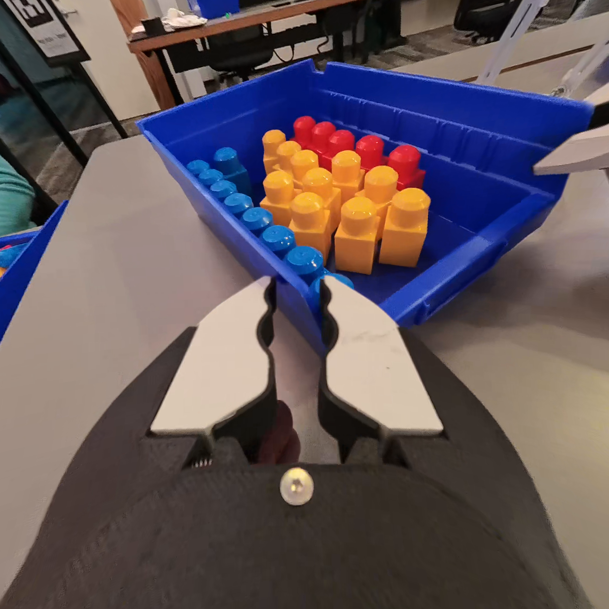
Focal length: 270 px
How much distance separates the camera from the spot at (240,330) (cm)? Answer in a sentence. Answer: The distance between the lens and the spot at (240,330) is 9.1 cm.
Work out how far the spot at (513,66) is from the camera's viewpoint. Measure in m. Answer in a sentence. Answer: The spot at (513,66) has a depth from the camera of 0.493 m.
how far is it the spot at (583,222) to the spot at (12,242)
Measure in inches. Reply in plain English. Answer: Straight-line distance, the spot at (583,222) to the spot at (12,242): 31.7 in.
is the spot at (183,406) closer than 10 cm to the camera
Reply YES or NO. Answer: YES
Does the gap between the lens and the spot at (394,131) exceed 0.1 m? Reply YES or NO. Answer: YES
